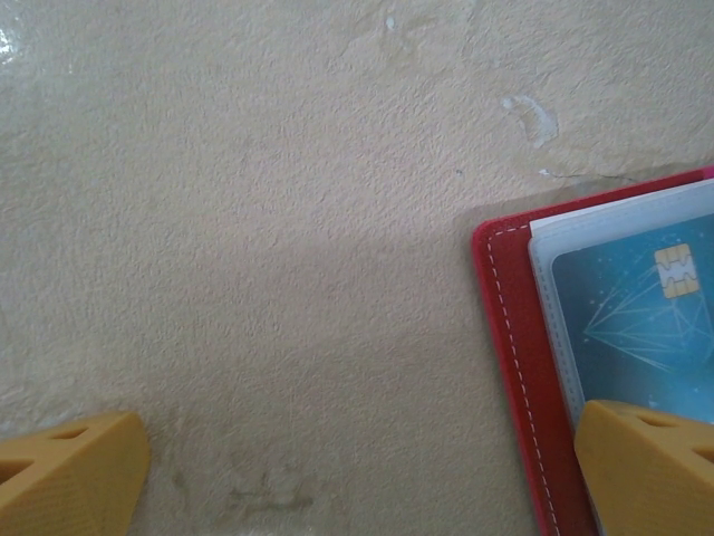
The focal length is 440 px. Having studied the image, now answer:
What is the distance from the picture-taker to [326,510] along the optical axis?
0.321 ft

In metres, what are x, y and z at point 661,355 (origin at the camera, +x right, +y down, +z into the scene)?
(0.068, 0.020, 0.094)

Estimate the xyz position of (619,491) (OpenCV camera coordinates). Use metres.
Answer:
(0.047, 0.040, 0.076)

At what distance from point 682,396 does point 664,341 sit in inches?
0.51

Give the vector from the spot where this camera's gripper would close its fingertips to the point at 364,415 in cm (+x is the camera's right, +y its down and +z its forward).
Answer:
(0.2, 0.0, 0.5)

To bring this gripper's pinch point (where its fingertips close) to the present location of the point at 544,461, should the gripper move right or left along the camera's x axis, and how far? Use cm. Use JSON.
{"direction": "right", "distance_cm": 4.3}

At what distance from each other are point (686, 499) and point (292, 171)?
0.295 ft

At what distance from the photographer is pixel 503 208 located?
0.336ft

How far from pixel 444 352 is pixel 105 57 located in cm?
10.3

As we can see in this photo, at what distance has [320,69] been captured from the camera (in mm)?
101

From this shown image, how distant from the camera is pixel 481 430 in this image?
0.101 metres

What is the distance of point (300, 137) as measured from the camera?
0.328 ft

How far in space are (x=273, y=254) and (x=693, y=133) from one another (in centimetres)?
10.6

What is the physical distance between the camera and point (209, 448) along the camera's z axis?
0.318ft

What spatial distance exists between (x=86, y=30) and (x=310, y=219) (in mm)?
67

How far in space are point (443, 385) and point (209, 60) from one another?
92mm

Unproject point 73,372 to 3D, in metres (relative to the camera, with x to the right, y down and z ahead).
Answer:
(-0.062, 0.024, 0.096)

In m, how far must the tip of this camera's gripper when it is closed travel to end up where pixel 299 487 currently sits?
0.021

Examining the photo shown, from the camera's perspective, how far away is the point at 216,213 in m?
0.098

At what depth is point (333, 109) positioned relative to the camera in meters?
0.101

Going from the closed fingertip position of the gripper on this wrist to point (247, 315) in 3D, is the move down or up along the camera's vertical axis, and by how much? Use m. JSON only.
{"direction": "up", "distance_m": 0.023}

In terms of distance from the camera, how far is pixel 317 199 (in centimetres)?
10.0
